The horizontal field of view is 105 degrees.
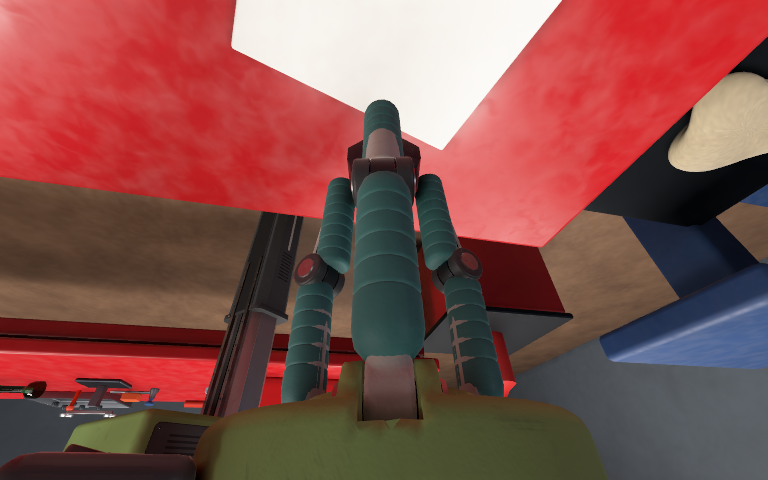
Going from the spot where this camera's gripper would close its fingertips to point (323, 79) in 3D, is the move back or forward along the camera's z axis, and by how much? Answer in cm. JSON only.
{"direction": "forward", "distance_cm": 21.3}

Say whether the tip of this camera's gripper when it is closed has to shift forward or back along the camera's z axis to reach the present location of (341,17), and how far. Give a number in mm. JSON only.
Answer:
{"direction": "forward", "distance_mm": 167}

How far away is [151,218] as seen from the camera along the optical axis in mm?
1770

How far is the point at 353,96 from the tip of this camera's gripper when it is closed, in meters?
0.275

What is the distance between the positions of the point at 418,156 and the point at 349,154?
2.9 centimetres

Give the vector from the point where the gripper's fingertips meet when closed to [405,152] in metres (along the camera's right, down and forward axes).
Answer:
(0.009, -0.011, -0.007)

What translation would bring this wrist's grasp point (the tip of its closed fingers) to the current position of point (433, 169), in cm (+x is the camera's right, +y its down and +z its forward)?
(7.6, -8.3, 32.8)

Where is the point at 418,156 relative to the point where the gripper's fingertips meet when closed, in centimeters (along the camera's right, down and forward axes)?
(1.4, -1.0, -0.4)

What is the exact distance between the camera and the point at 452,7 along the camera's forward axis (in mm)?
293

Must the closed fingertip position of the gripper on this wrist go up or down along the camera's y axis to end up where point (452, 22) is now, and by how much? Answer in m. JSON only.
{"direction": "up", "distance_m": 0.195}

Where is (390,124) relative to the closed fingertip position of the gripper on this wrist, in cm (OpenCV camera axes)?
(0.2, -1.4, -2.8)

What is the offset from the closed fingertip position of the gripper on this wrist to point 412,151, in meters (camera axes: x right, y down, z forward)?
(0.012, -0.012, -0.005)

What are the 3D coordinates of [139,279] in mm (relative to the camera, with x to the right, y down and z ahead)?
(-1881, 304, 2297)

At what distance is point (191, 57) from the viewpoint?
330 mm

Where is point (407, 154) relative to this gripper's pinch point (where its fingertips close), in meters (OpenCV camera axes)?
(0.010, -0.010, -0.007)

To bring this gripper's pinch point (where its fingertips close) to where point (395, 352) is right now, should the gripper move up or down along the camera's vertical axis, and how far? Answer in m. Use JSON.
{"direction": "down", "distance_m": 0.044}

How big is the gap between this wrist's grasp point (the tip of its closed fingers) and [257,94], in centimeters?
31.8

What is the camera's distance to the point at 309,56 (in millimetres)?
325
